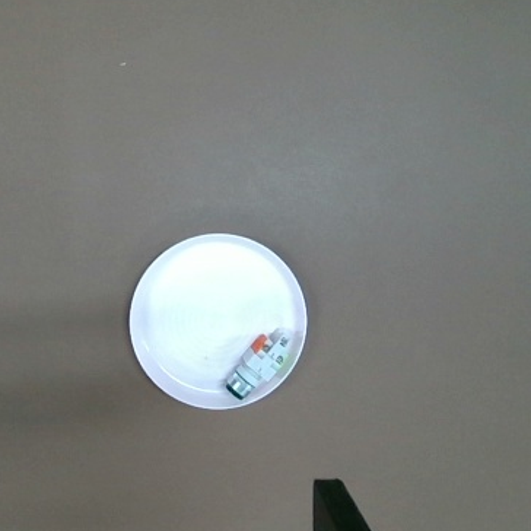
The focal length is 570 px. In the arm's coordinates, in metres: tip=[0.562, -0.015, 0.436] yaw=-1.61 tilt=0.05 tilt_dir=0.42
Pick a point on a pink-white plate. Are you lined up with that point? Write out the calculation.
Pink-white plate: pixel (196, 315)
Spot straight below the gripper: (178, 312)
Offset right in the image: about 0.018 m
Offset up in the image: about -0.003 m
Image right, in the arm's axes = (cos(yaw), sin(yaw)) = (cos(-1.61), sin(-1.61)) = (-0.039, -0.999)
Image up, in the arm's axes = (-sin(yaw), cos(yaw)) = (0.999, -0.039)
Move = offset right * image right + offset up * image up = 0.018 * (-0.039, -0.999) + (-0.003) * (0.999, -0.039) = (-0.004, -0.018) m
Target = tip + move = (0.562, -0.015) + (-0.004, -0.018) = (0.558, -0.033) m
Length of the move = sqrt((-0.004)^2 + (-0.018)^2) = 0.018 m
Lined up (within 0.02 m)? 0.018 < 0.02, so yes
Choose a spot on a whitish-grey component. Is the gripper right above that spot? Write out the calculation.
Whitish-grey component: pixel (257, 365)
Spot straight below the gripper: (178, 312)
Offset right in the image: about 0.080 m
Offset up in the image: about -0.052 m
Image right, in the arm's axes = (cos(yaw), sin(yaw)) = (cos(-1.61), sin(-1.61)) = (-0.039, -0.999)
Image up, in the arm's axes = (-sin(yaw), cos(yaw)) = (0.999, -0.039)
Move = offset right * image right + offset up * image up = 0.080 * (-0.039, -0.999) + (-0.052) * (0.999, -0.039) = (-0.055, -0.078) m
Target = tip + move = (0.562, -0.015) + (-0.055, -0.078) = (0.507, -0.093) m
Length of the move = sqrt((-0.055)^2 + (-0.078)^2) = 0.095 m
Lined up (within 0.02 m)? 0.095 >= 0.02, so no
